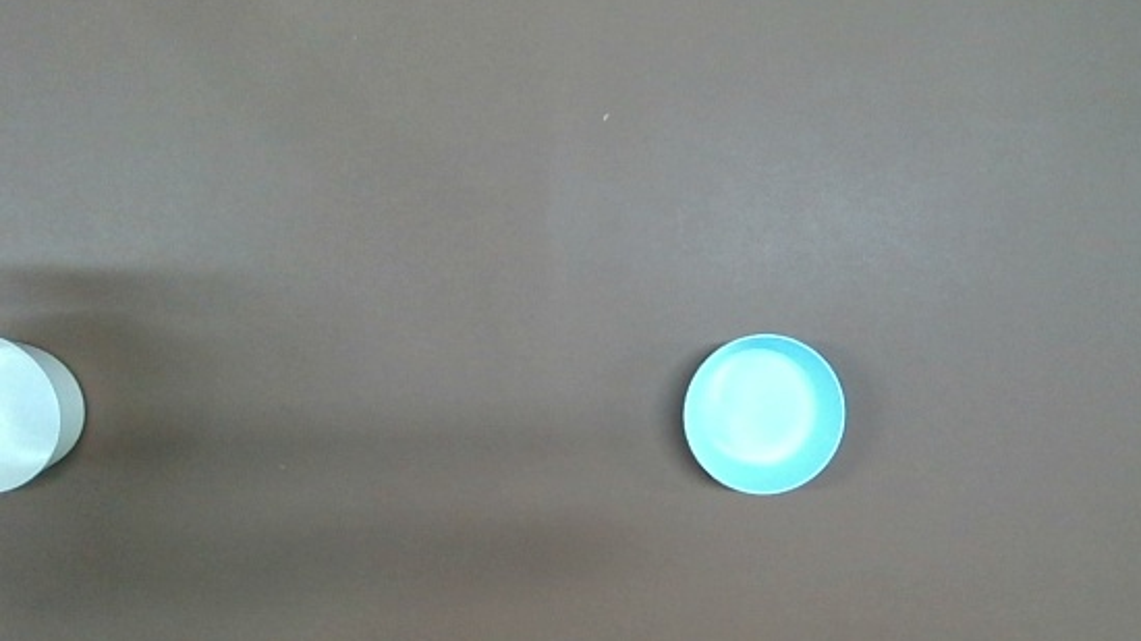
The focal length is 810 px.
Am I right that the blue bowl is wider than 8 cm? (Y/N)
Y.
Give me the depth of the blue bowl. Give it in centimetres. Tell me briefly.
63.4 cm from the camera.
